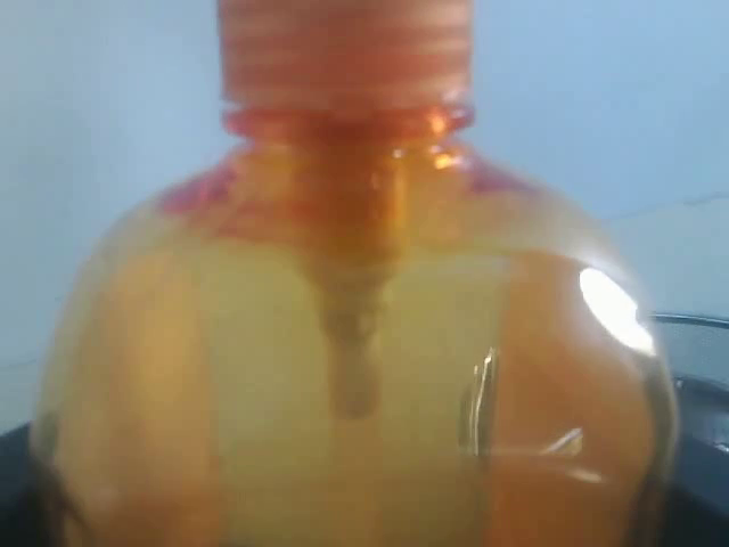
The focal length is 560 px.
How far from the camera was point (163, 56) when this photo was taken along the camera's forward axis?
0.404 m

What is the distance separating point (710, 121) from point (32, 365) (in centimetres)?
75.6

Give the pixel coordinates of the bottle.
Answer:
[365, 376]

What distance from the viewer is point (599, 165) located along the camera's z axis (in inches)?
24.69

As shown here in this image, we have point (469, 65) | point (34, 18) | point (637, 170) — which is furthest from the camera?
point (637, 170)

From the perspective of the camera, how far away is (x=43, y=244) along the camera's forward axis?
41.4 cm

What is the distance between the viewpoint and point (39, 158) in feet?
1.293

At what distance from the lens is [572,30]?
1.819ft

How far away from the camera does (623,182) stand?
0.652 m

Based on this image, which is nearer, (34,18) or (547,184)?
(34,18)

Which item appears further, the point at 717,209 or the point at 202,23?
the point at 717,209

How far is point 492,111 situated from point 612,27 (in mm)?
160

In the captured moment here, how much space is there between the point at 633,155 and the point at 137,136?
52.8 cm

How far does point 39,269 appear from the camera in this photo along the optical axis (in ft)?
1.375

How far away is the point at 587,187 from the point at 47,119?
526 millimetres

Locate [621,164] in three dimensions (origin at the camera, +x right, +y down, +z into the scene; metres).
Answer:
(0.293, -0.095, 0.640)

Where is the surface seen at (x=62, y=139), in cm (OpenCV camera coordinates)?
(-20.9, -7.6, 39.5)

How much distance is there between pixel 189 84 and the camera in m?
0.418
